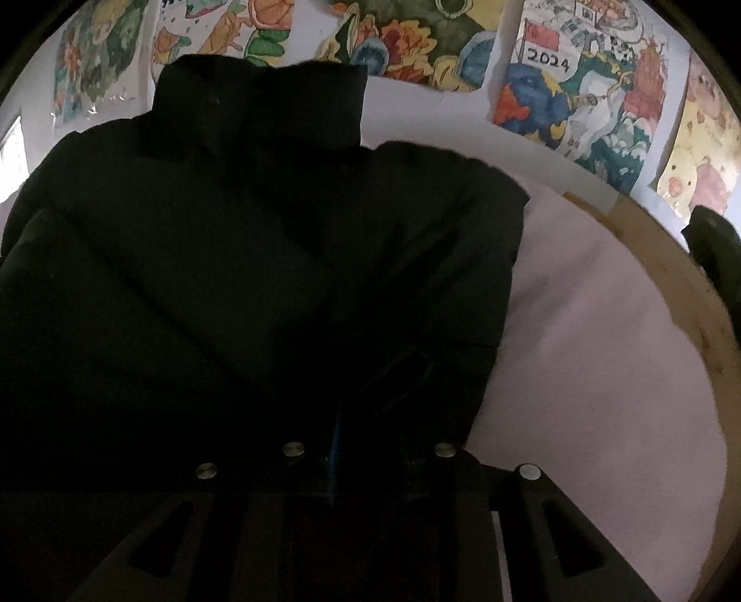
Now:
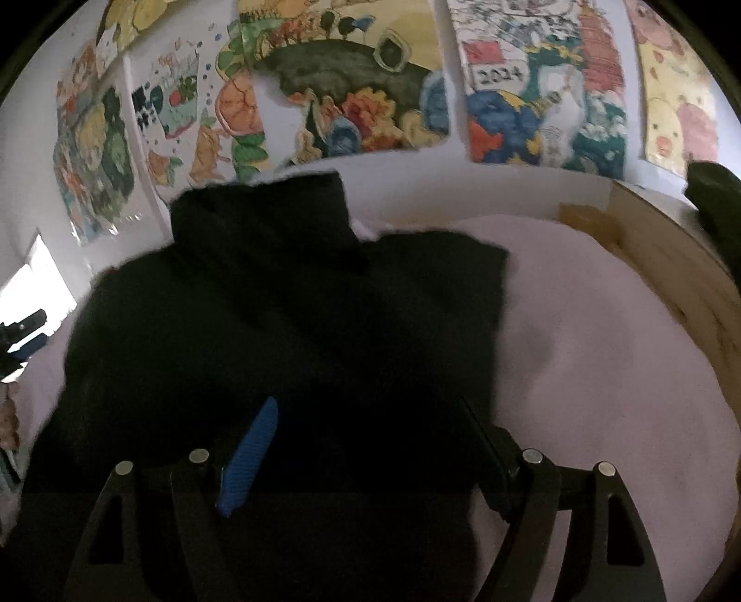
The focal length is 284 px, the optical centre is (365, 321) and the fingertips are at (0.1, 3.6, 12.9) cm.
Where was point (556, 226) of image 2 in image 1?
[569, 203]
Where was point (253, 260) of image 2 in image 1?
[236, 130]
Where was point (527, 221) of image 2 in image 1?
[541, 187]
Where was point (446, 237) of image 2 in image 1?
[465, 160]
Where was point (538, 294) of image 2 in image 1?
[546, 253]
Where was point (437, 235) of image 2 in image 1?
[455, 156]
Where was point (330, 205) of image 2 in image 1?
[345, 94]
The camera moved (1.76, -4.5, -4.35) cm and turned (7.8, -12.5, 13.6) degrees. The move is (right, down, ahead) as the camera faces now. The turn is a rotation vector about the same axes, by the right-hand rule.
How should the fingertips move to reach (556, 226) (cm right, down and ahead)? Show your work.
Same point in image 1: (569, 203)
Lens distortion: too large to triangulate
Estimated depth ~ 22.9 cm
Right of the camera ~ 19.5 cm
Down from the camera ~ -9.7 cm
Offset = (right, down, depth) - fingertips = (19.5, -9.7, 22.9) - (0.1, 3.6, 12.9) = (19.4, -13.3, 10.0) cm
Between the fingers? no
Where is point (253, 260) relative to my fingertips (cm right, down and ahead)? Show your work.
Same point in image 1: (236, 130)
Lens distortion: too large to triangulate
Estimated depth ~ 26.0 cm
Right of the camera ~ -11.1 cm
Down from the camera ~ -6.0 cm
Offset = (right, down, depth) - fingertips = (-11.1, -6.0, 26.0) - (0.1, 3.6, 12.9) = (-11.2, -9.6, 13.1) cm
Between the fingers? no
